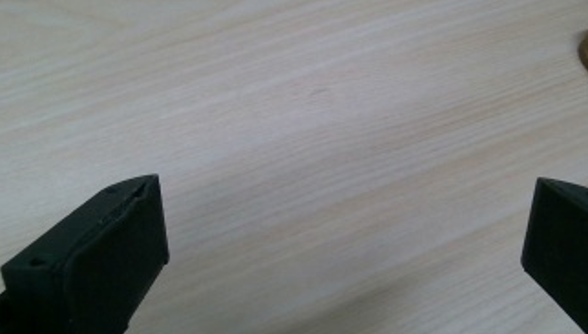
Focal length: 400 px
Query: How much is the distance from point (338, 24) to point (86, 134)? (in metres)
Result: about 0.110 meters
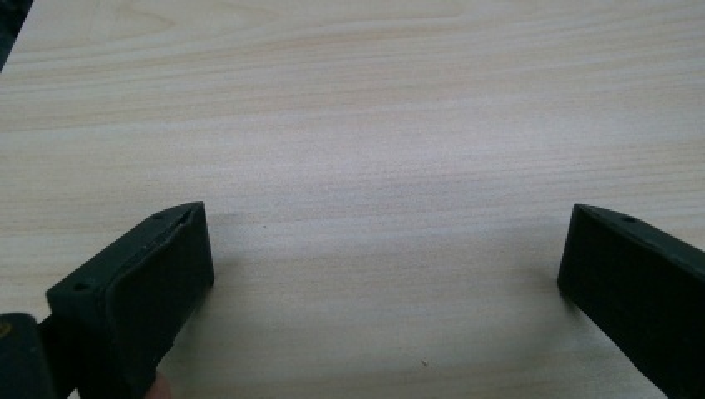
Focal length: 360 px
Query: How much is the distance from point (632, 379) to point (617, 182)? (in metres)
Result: about 0.060 meters
